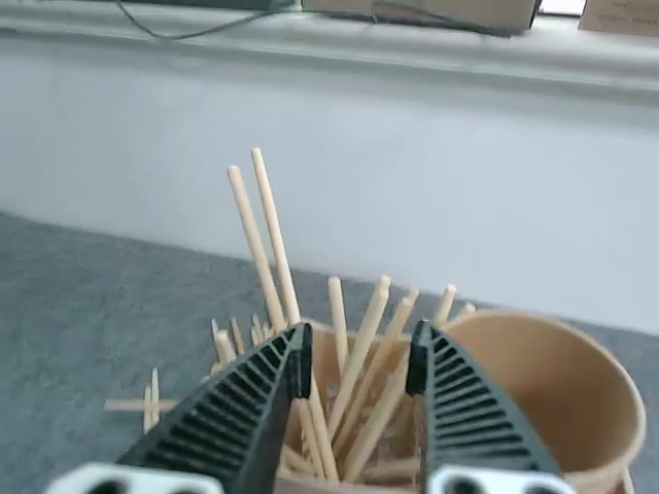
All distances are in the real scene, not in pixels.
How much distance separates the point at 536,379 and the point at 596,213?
0.908 ft

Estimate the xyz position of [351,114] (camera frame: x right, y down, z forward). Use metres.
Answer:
(0.010, -0.125, 0.437)

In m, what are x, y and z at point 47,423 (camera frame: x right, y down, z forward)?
(-0.229, 0.137, 0.362)

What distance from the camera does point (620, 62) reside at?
32.8cm

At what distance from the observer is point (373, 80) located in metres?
0.414

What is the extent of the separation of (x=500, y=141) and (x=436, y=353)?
1.131 ft

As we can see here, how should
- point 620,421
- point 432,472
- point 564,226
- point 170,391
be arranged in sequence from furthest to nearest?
point 564,226 → point 170,391 → point 620,421 → point 432,472

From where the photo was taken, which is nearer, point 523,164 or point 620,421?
point 620,421

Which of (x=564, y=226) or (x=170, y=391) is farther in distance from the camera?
(x=564, y=226)

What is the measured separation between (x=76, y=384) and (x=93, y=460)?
0.084m

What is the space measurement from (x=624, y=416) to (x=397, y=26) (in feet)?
1.007

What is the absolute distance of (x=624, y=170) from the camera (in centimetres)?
39.4

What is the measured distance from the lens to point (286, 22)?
14.91 inches

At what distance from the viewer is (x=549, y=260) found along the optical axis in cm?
45.9

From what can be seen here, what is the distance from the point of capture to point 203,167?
0.517m

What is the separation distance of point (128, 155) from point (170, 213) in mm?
80

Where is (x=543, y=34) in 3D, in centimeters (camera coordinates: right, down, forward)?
(15.0, -15.9, 34.7)

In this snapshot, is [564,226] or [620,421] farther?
[564,226]

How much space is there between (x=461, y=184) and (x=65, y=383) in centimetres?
39.4

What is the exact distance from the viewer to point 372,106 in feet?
1.402

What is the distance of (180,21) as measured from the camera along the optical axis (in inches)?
15.84

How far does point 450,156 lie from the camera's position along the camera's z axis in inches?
16.99

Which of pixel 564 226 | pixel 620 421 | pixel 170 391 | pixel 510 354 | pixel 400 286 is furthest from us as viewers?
pixel 400 286
